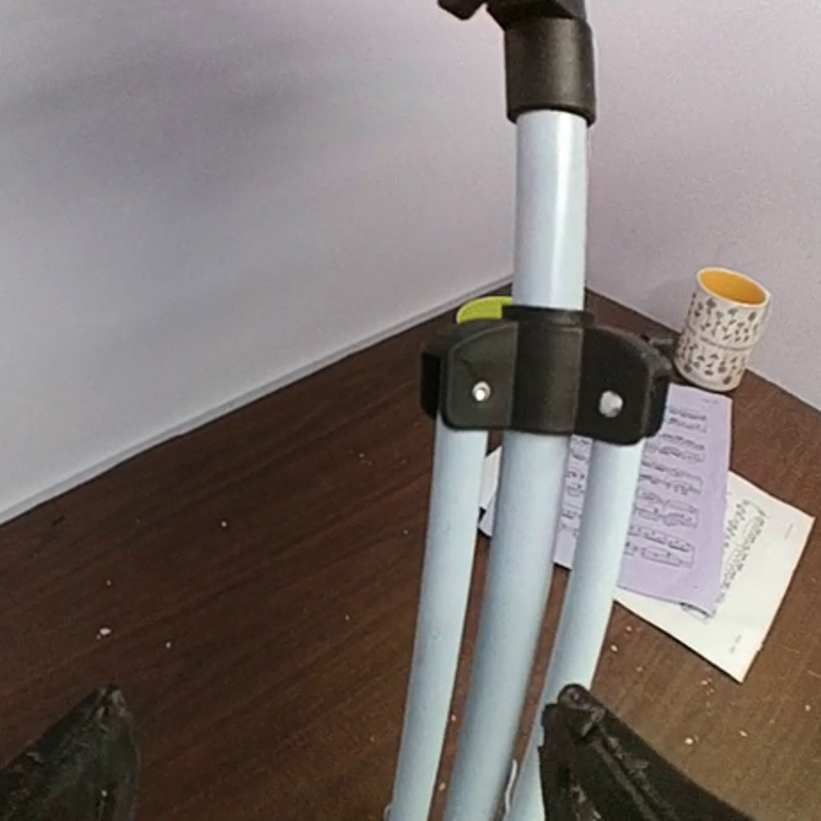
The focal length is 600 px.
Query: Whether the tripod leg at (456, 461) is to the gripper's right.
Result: Yes
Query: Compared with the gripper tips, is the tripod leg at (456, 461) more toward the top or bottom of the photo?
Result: Top
